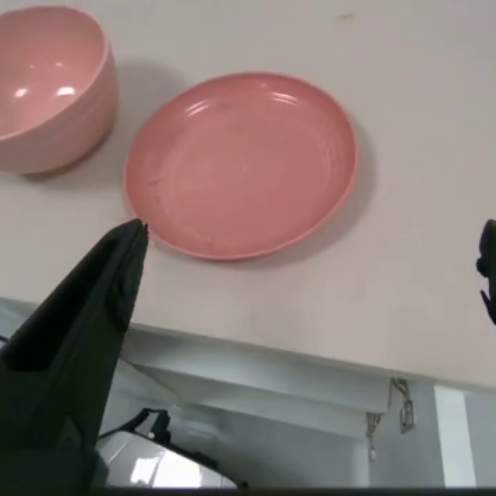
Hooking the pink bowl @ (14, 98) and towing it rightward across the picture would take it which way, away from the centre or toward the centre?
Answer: toward the centre
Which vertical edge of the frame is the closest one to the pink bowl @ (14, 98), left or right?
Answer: left
